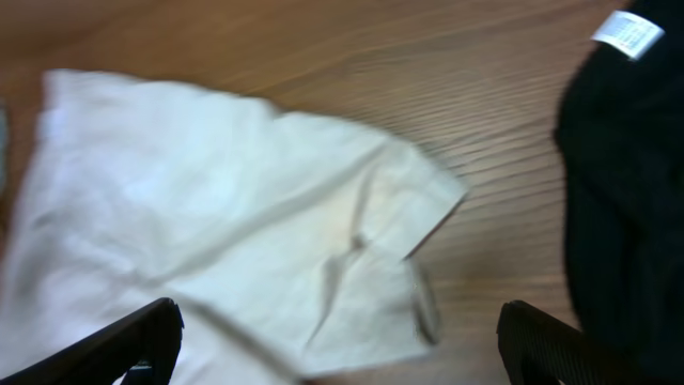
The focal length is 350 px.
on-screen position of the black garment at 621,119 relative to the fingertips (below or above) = above
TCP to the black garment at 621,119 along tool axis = 17.1 centimeters
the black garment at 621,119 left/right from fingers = right by 19.8 centimeters
